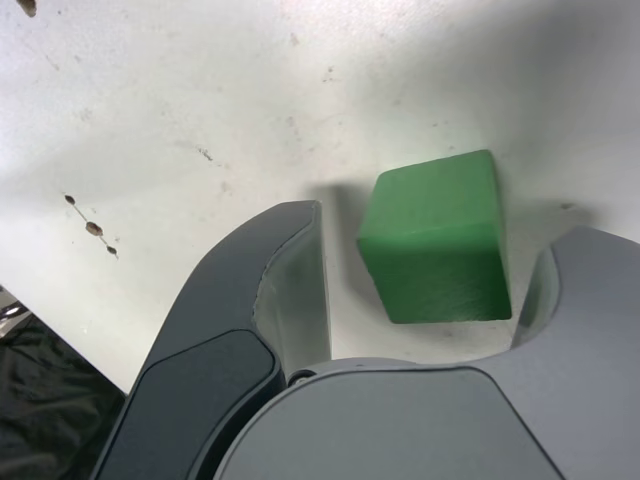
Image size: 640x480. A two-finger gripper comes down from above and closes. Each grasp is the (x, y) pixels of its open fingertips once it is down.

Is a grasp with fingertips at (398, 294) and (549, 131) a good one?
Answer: Yes

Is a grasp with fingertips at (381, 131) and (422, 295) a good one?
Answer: Yes

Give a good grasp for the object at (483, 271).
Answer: [[351, 261], [570, 159]]

